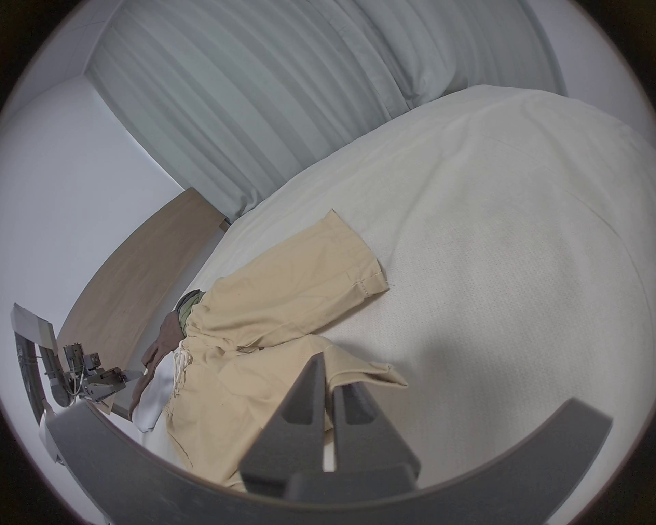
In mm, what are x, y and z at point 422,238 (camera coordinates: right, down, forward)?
(94, -25, 161)

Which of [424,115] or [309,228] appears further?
[424,115]

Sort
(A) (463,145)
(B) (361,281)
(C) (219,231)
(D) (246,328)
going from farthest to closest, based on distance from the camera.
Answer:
(C) (219,231) > (A) (463,145) > (D) (246,328) > (B) (361,281)

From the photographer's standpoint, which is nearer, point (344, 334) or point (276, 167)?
point (344, 334)

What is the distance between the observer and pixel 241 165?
103.1 cm

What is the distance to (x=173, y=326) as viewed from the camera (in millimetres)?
428

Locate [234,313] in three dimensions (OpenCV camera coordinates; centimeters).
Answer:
(-13.1, 7.0, 23.1)

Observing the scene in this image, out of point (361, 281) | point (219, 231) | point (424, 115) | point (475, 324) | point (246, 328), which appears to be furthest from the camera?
point (219, 231)

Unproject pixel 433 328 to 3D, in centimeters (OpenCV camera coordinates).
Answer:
(7.4, 4.4, 10.7)

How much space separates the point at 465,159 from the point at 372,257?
0.748ft

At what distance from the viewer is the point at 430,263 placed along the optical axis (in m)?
0.14

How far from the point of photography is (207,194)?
3.688ft

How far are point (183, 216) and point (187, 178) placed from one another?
0.983 ft

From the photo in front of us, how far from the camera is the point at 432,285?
127 mm

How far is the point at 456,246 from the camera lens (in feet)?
0.43

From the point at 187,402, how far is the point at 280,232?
41.7cm

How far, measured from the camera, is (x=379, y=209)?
0.807ft

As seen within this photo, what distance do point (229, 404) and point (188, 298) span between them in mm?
500

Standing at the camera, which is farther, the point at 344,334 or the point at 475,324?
the point at 344,334

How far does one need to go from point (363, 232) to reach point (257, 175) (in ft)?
3.79

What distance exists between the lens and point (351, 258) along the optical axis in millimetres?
190

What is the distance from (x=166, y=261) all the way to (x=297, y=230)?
3.296 ft

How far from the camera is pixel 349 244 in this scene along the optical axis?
0.694 feet
